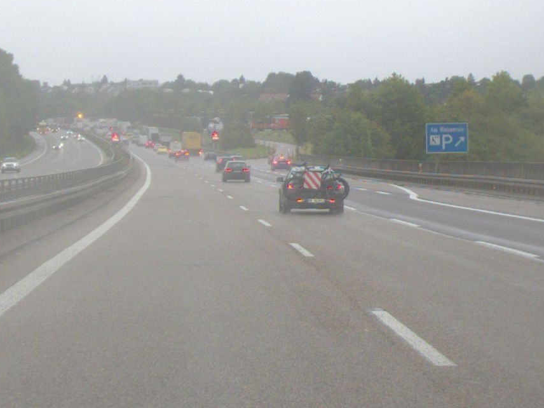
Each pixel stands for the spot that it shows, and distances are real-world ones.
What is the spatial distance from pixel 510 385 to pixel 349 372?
141 centimetres

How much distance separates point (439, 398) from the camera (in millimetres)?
14105

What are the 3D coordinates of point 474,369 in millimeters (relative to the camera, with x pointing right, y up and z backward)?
(1507, -1225, -16270)

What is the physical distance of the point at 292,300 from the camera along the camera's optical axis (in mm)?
23785

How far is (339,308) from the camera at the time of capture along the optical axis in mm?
22563

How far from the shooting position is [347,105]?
6317cm

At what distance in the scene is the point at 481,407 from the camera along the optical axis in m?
13.7

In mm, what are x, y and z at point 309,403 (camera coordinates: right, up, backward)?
(234, -1251, -13711)

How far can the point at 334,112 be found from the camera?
6343cm

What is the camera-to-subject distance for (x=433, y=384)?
49.6ft

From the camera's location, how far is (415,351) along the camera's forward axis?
17.6 metres

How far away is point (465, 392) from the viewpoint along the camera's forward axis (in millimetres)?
14574

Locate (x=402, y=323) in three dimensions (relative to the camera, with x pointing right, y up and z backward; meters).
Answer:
(1.24, -1.12, -20.66)
